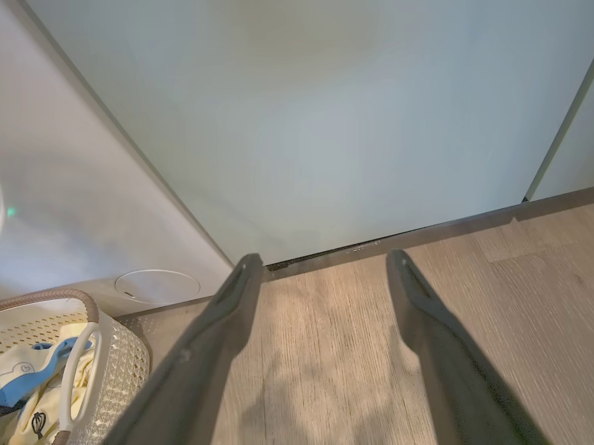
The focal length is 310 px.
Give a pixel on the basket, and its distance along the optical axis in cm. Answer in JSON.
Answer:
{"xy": [122, 364], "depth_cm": 40.7}

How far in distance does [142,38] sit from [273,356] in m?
0.399

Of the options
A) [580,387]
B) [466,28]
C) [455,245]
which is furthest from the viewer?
[455,245]

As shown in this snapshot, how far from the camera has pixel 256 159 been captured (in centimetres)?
28.1

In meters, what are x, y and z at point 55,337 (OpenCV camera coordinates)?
(-0.348, 0.167, 0.457)

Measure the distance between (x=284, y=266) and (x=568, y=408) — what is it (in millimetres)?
415

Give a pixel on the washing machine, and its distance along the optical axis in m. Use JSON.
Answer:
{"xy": [54, 204], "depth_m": 0.296}

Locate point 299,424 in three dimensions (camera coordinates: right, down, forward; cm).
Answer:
(0.4, 25.5, 38.0)

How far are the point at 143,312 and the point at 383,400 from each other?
400 millimetres

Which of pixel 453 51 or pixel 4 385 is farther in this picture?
pixel 4 385

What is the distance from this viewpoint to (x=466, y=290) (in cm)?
43.4

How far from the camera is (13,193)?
281 millimetres

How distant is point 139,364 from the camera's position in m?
0.445

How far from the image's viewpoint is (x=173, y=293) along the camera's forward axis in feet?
1.521

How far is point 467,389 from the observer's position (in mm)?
60

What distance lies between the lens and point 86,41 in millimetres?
191

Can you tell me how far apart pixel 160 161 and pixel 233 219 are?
101 millimetres

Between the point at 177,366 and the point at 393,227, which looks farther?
the point at 393,227

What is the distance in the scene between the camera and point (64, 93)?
216 mm
